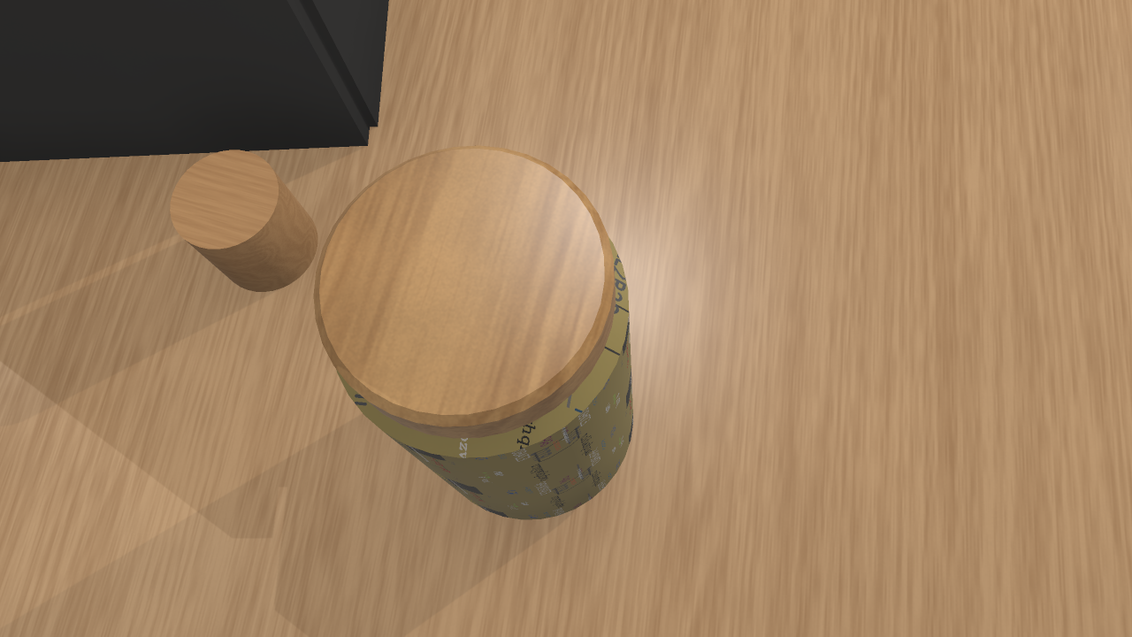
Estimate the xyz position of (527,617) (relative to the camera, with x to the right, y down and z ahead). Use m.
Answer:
(-0.013, 0.100, 0.291)

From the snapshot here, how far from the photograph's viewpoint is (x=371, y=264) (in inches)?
7.51

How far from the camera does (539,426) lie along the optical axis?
0.634 feet

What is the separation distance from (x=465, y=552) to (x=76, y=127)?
230 mm

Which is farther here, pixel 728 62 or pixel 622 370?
pixel 728 62

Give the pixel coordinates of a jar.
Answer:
[484, 326]

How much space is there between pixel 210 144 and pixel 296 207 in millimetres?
64

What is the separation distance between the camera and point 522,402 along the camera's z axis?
7.00 inches

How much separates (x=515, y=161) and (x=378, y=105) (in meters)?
0.188

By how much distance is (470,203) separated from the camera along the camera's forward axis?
194mm

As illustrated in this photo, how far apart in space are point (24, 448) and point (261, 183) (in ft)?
0.448

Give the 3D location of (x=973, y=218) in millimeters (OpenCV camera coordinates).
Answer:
(153, -38, 327)

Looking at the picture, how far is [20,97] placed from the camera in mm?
328

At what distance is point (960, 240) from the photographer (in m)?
0.324

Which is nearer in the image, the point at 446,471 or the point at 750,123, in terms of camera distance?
the point at 446,471

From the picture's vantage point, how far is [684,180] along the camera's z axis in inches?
13.48

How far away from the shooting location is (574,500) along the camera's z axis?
280 mm
